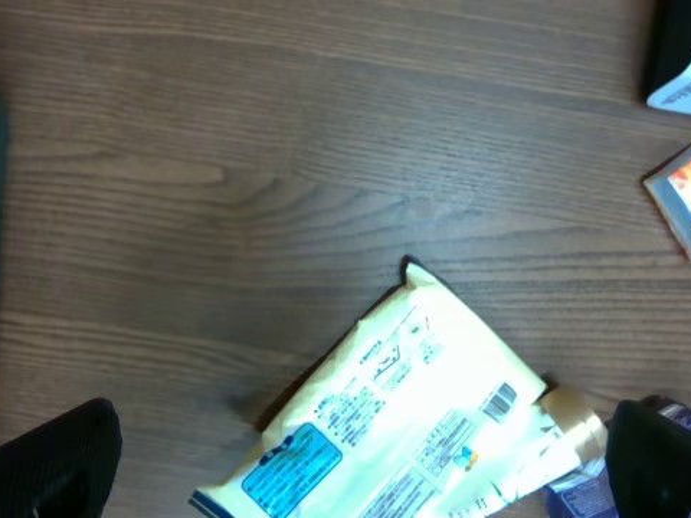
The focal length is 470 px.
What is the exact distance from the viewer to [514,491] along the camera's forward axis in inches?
11.84

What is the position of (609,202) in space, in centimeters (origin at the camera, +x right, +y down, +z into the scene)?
(19.7, -4.2, 34.2)

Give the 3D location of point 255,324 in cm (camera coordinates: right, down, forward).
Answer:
(-6.5, 4.7, 34.0)

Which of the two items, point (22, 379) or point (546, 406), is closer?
point (546, 406)

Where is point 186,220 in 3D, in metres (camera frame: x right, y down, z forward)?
(-0.113, -0.027, 0.335)

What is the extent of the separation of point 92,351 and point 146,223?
100 mm

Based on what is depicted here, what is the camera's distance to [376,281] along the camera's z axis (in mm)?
340

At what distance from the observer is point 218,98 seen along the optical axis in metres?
0.33

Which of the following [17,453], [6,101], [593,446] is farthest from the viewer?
[6,101]

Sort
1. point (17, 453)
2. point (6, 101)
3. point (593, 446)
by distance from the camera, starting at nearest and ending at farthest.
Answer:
point (17, 453), point (593, 446), point (6, 101)

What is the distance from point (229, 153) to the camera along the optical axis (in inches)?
13.10

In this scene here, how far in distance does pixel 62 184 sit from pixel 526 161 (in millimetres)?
331

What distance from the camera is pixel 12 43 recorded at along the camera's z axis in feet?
1.06

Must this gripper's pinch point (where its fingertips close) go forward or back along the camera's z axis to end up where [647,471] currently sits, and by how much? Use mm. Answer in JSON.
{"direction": "back", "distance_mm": 19}

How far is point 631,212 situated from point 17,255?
0.45 metres

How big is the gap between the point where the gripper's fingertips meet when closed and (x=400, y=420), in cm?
23.1

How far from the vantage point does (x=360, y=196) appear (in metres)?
0.34

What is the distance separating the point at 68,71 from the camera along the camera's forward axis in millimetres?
327

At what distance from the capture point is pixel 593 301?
34.6 cm

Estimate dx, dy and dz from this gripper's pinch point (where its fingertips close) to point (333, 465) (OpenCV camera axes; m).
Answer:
(-0.009, 0.100, 0.206)

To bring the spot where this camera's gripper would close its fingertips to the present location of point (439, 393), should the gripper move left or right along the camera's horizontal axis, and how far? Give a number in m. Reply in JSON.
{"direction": "right", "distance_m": 0.062}

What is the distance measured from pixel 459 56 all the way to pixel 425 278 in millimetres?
161

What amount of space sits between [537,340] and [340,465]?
17.0 cm

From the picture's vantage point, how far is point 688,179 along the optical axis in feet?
1.02

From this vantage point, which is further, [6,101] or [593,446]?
[6,101]

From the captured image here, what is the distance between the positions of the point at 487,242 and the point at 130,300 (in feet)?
0.86

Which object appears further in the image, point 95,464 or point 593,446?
point 593,446
